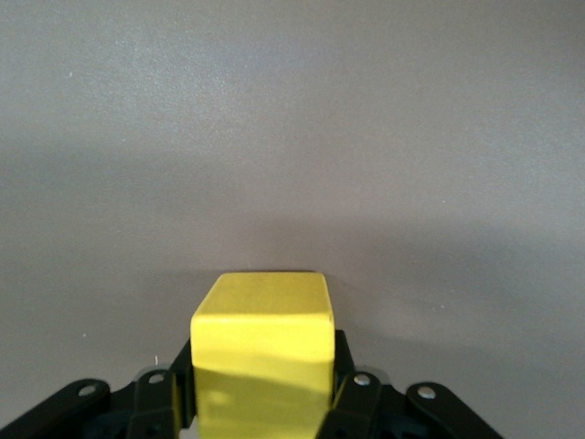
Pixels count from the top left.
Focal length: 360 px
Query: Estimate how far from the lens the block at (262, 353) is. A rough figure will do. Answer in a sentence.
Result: From the viewpoint of this photo, the block at (262, 353) is 5 in away.
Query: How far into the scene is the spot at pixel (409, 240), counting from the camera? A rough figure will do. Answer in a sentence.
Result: The distance from the camera to the spot at pixel (409, 240) is 6 in.
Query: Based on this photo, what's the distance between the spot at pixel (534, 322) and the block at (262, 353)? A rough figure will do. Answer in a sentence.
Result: The block at (262, 353) lies at a distance from the spot at pixel (534, 322) of about 5 in.
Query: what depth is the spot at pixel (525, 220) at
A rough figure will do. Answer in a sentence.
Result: By my estimate, the spot at pixel (525, 220) is 6 in from the camera.
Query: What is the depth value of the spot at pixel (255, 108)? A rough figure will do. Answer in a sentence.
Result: The camera is separated from the spot at pixel (255, 108) by 6 in.
